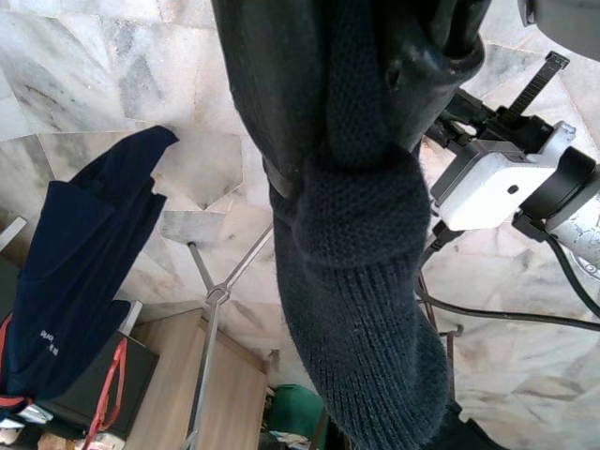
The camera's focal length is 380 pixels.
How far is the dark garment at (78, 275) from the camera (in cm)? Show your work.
True size ≈ 58.1 cm
Edges: (38, 399), (124, 139)
Size in pixels = √((124 − 38)² + (399 − 139)²) = 274 px
Distance from the camera = focal length × true size ÷ size in pixels = 380 × 58.1 ÷ 274 = 80.6 cm
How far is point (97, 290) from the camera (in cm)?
78.6
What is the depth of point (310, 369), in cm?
8.7
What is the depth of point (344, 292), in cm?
6.5
